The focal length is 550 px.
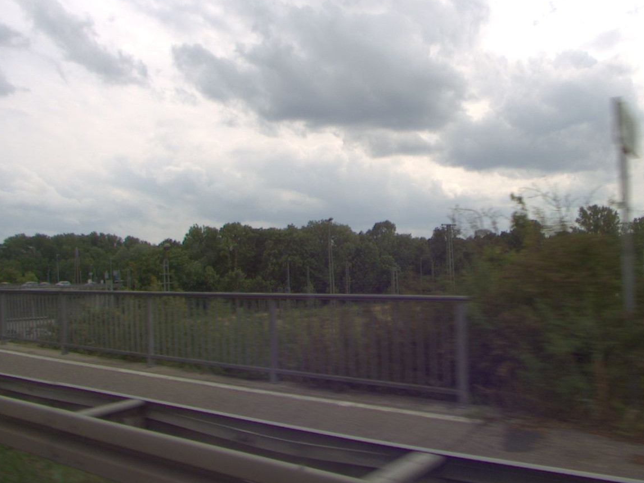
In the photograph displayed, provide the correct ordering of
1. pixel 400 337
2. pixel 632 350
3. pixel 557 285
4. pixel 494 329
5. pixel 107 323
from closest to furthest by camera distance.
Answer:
1. pixel 632 350
2. pixel 557 285
3. pixel 494 329
4. pixel 400 337
5. pixel 107 323

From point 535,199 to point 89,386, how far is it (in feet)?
25.9

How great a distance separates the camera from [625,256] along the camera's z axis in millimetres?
4984

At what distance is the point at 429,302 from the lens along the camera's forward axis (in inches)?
200

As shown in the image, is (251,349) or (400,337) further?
(251,349)

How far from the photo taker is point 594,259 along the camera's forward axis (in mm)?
4958

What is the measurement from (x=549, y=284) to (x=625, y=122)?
1.55 metres

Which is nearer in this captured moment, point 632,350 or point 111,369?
point 632,350

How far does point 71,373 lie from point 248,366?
276cm

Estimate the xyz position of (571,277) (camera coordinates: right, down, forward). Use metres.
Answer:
(2.42, 0.33, 5.12)

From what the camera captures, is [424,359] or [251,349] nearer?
[424,359]

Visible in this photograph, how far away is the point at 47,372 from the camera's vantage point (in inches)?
314

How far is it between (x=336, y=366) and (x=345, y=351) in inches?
52.6

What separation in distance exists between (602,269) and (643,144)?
1.15 m

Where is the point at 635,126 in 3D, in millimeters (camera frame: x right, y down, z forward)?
(2690, -959, 4531)

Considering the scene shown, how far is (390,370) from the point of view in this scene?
5851 mm

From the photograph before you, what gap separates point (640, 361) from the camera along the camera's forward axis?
4088 mm

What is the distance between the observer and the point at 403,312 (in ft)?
20.2

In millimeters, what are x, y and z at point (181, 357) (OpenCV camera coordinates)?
(-2147, 1742, 8782)

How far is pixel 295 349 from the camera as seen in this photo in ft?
21.5

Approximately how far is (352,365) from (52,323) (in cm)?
605

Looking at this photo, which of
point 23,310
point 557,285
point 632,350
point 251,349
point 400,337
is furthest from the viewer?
point 23,310

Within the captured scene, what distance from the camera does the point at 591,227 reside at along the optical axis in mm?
10603
